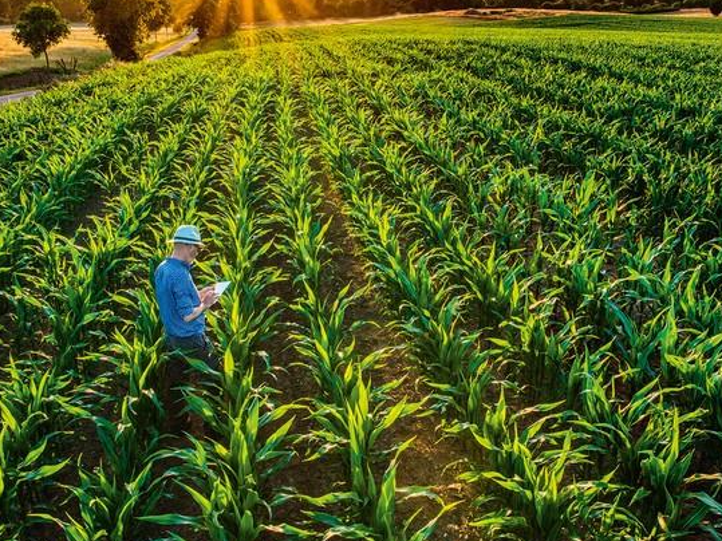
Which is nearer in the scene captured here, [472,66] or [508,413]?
[508,413]

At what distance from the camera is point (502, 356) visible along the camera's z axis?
18.7 ft

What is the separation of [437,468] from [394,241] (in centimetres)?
274

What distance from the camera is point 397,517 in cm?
447

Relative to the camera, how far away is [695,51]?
3085 cm

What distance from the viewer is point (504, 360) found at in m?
5.34

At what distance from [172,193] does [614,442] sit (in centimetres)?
842

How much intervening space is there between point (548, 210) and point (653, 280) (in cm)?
199

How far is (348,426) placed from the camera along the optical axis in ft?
12.5

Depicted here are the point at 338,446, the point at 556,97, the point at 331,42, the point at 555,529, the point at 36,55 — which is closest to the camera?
the point at 555,529

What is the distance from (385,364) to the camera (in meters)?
5.78

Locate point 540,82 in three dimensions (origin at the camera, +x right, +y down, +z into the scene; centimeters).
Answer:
(644, -674, 2046)

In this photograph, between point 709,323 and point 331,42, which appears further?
point 331,42

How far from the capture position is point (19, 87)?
44.2 metres

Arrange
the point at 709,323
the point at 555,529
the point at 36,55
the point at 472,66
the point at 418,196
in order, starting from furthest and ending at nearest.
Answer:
the point at 36,55 → the point at 472,66 → the point at 418,196 → the point at 709,323 → the point at 555,529

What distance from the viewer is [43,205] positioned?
28.4 feet

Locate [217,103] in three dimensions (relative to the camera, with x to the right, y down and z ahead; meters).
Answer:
(-4.66, -5.42, 18.56)

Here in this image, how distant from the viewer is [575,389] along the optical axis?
467 centimetres

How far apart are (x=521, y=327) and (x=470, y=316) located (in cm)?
205

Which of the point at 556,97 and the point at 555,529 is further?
the point at 556,97

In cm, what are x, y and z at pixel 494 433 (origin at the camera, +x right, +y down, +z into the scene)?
(91, 110, 385)

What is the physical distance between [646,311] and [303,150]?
757cm

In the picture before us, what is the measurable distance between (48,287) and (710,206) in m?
9.01
